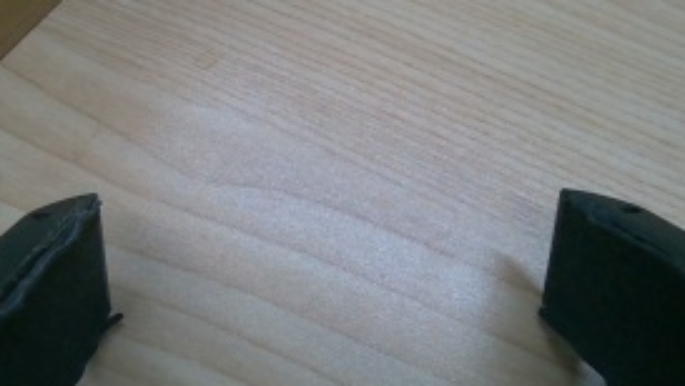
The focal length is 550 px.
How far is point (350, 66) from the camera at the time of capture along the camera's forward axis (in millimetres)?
128

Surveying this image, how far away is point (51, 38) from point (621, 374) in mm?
132

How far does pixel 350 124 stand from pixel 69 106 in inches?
2.48

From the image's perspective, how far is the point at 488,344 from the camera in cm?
10.1

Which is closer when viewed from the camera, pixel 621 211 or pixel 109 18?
pixel 621 211

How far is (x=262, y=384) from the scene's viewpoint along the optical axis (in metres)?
0.093

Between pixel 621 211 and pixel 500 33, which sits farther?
pixel 500 33

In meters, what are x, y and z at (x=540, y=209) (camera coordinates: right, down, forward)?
(0.039, 0.003, 0.115)

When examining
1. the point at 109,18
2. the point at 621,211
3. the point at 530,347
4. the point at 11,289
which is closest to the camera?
the point at 11,289

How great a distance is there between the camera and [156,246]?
0.102 m

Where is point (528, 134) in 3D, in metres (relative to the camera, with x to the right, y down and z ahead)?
(0.040, -0.013, 0.124)

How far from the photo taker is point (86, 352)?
0.076 m

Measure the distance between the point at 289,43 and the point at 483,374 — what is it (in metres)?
0.083

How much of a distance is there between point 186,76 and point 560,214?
0.083m

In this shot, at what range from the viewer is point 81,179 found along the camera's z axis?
107 millimetres

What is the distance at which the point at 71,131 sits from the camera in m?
0.112

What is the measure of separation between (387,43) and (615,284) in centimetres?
7.8

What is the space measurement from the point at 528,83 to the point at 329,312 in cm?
7.1

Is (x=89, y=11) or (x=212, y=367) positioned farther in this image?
(x=89, y=11)

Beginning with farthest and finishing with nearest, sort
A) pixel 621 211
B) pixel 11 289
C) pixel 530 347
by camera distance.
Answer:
pixel 530 347, pixel 621 211, pixel 11 289

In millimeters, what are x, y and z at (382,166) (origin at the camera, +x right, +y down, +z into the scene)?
(8, -6, 116)

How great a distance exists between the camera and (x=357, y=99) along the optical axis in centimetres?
12.4

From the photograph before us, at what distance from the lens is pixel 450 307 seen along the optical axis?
103mm
